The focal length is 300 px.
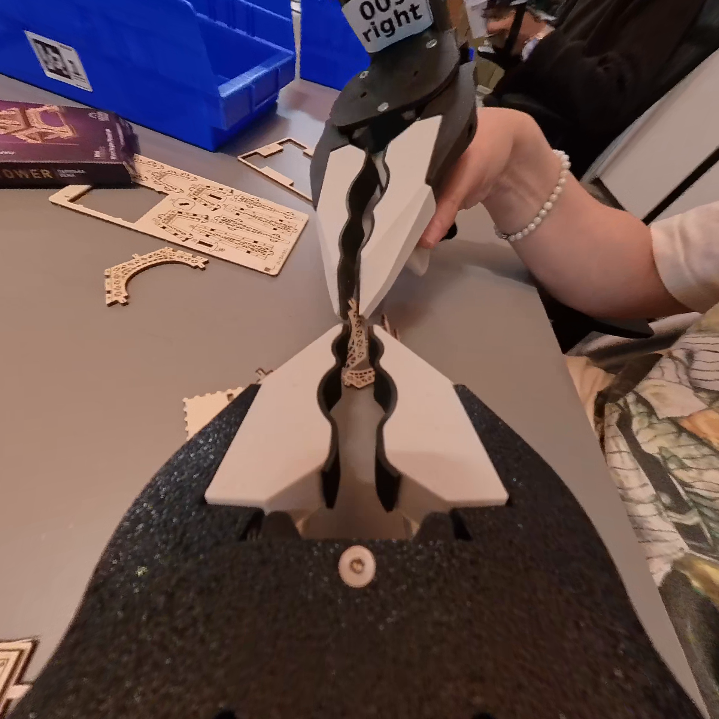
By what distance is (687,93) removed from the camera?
230.9 cm

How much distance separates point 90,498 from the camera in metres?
0.131

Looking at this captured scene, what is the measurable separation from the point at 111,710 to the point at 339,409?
150mm

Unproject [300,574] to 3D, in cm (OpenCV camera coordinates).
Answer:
(-1.0, 3.5, 4.9)

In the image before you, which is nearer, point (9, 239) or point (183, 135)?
point (9, 239)

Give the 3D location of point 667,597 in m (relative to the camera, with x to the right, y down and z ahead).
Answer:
(0.193, 0.149, 0.190)

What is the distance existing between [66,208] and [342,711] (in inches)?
12.34

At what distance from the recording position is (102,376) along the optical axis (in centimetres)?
16.0

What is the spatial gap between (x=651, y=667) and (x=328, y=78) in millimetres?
690

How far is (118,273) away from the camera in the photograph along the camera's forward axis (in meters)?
0.194

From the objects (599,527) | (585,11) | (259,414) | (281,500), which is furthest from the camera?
(585,11)

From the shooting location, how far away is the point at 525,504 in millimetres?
63

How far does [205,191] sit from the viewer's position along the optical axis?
0.264m

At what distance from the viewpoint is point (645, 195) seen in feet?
8.005

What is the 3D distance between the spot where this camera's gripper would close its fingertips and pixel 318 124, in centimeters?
40.0

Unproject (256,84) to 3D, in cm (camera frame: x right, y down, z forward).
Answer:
(-10.5, -28.0, 30.8)

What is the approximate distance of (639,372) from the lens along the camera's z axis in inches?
11.42

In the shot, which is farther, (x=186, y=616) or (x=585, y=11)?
(x=585, y=11)

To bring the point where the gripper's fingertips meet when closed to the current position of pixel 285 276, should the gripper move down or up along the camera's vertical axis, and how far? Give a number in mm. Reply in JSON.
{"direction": "up", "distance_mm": 50}

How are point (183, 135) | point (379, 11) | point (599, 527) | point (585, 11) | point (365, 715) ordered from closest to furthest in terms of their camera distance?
point (365, 715) → point (379, 11) → point (599, 527) → point (183, 135) → point (585, 11)

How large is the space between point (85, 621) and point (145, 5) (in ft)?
1.189

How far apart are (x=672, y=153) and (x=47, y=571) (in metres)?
3.721

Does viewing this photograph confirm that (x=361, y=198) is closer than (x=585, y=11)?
Yes

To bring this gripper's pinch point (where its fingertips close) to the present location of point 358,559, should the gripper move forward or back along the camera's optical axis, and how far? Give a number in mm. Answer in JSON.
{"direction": "back", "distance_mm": 101}

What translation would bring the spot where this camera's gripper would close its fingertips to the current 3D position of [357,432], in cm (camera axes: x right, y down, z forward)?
(-0.1, 5.8, 2.7)

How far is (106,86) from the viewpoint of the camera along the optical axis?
27.3 centimetres

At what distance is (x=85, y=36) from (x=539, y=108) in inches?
35.98
